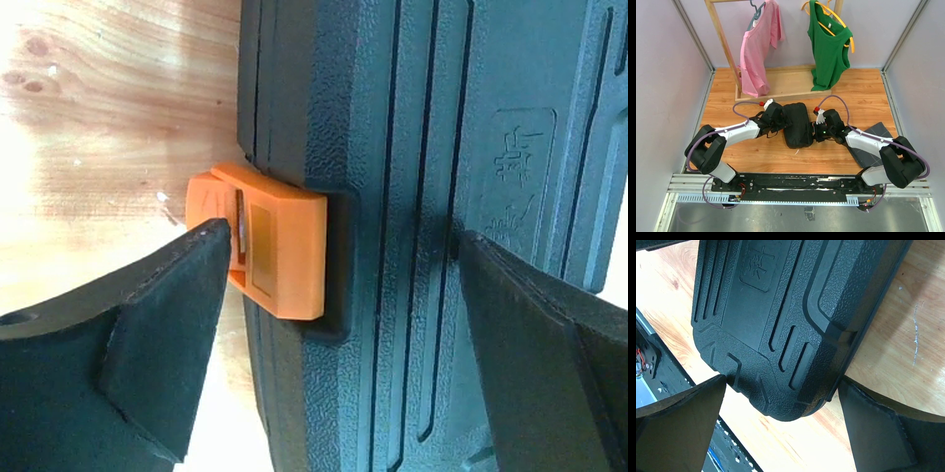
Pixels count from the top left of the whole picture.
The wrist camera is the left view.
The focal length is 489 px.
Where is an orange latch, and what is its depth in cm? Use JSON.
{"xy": [267, 252], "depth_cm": 13.3}
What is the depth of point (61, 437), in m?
0.067
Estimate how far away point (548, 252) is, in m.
0.175
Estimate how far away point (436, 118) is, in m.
0.133
